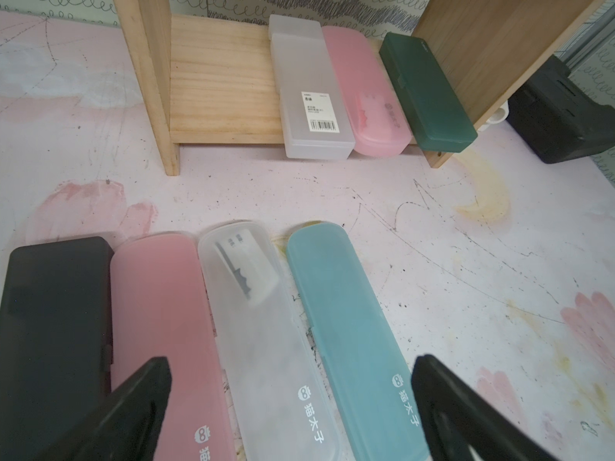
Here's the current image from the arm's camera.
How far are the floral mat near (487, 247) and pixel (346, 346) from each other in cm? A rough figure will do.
26 cm or so.
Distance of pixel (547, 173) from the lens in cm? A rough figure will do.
The depth is 50 cm.
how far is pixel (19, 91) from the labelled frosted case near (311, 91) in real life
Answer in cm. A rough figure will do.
About 36 cm.
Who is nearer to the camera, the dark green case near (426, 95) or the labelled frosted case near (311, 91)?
The labelled frosted case is nearer.
